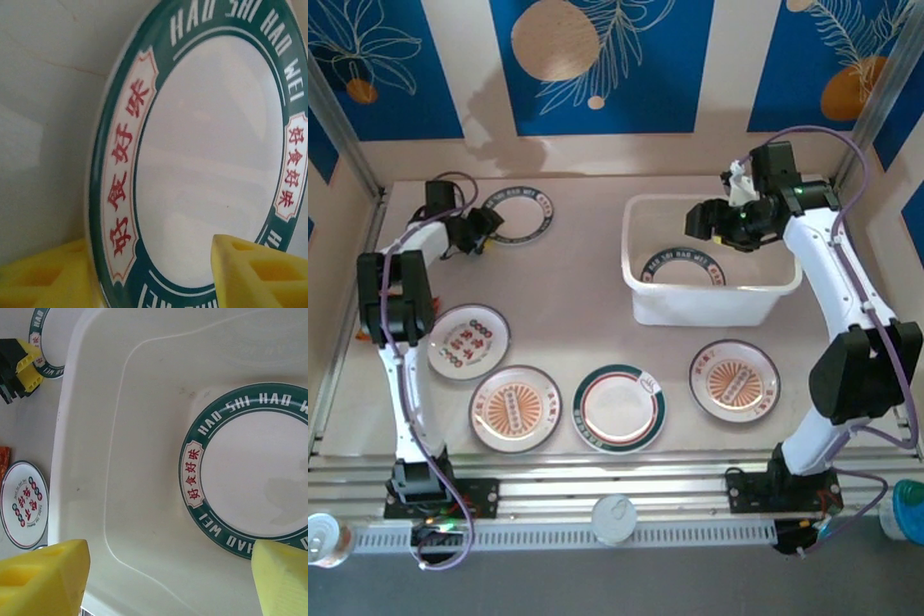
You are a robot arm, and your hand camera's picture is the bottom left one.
Prompt: Report the depth value at the bin located at [92, 436]. (in cm)
Response: 21.8

Prompt: Distance of the green-rimmed plate located at [271, 468] from the lens, in cm?
Response: 26.4

Prompt: How far off is the bin located at [92, 436] from point [288, 425], in cm?
Response: 19.2

Prompt: For this image, determine the depth of point [203, 525]. (in cm)
Response: 28.5

Prompt: distance from the green-rimmed plate located at [271, 468] to point [167, 323], in cm?
Response: 17.9

Prompt: Which is further off, point [80, 528] or point [251, 376]?
Response: point [251, 376]

Prompt: How far off is point [246, 546] from whoever took this picture, in cm?
Response: 26.2

Prompt: Measure point [203, 525] to point [80, 528], straight line. (in cm)
Response: 13.7

